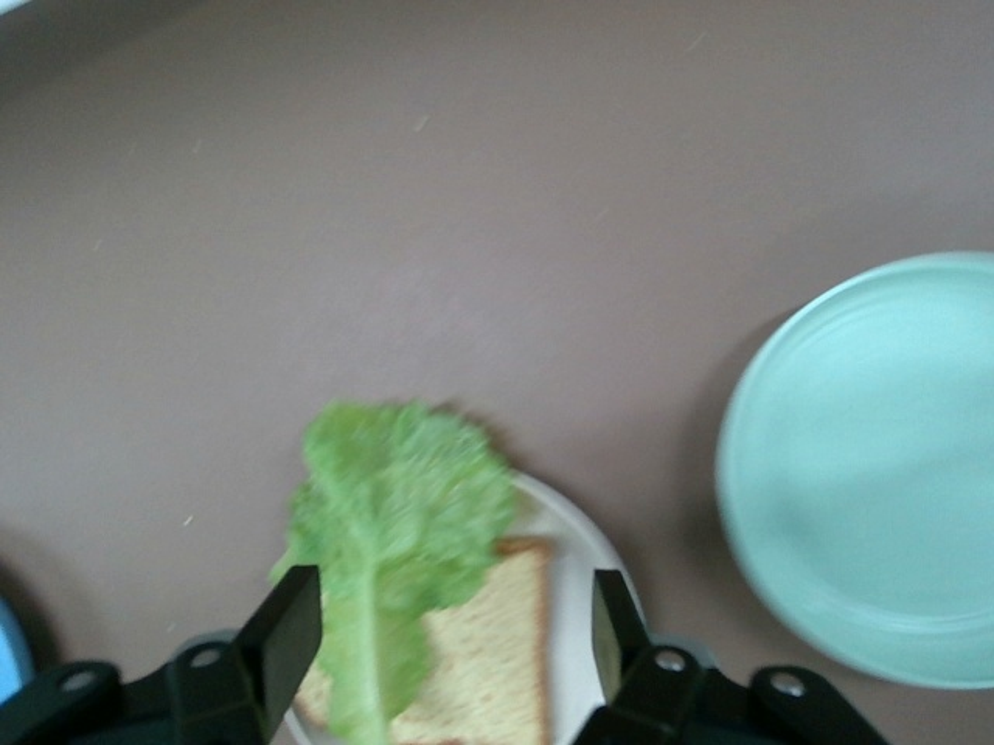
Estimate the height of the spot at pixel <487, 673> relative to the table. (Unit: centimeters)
2.2 cm
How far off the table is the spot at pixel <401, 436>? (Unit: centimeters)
3.3 cm
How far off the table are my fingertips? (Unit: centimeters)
16.6 cm
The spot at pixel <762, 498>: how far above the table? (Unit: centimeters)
1.5 cm
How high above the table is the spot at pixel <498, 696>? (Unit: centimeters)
2.1 cm
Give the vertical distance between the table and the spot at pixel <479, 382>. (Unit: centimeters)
0.0 cm
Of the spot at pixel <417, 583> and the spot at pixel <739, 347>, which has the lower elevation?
The spot at pixel <739, 347>
